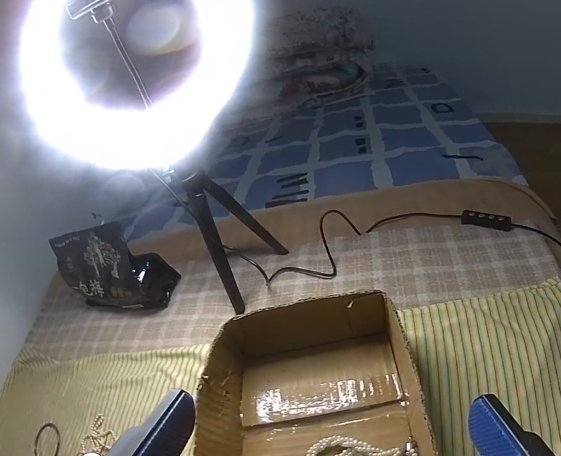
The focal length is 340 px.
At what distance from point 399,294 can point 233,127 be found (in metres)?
0.945

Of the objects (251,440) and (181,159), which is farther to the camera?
(181,159)

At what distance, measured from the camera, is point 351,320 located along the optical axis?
1.008 ft

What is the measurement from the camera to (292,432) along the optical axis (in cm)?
26.1

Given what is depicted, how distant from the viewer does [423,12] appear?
3.858 ft

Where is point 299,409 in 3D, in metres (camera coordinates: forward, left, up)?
(0.277, -0.014, -0.164)

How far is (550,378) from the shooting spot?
20.6 cm

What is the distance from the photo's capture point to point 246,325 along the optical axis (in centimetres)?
31.7

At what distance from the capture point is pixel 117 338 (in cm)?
45.6

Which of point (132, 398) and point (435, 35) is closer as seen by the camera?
point (132, 398)

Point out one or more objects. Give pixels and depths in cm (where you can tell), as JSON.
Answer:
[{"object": "dark thin bangle", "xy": [49, 444]}, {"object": "black printed bag", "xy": [107, 269], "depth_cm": 46.7}, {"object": "tripod", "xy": [133, 51], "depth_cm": 28.7}]

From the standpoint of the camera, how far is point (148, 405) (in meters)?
0.341

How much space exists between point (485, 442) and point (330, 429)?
0.210 m

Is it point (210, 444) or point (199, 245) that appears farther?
point (199, 245)

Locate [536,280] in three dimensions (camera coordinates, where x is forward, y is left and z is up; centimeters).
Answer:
(29.6, -28.4, -4.7)

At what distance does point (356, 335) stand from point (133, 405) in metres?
0.286

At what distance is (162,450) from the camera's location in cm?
7.9

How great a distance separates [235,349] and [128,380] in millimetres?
180
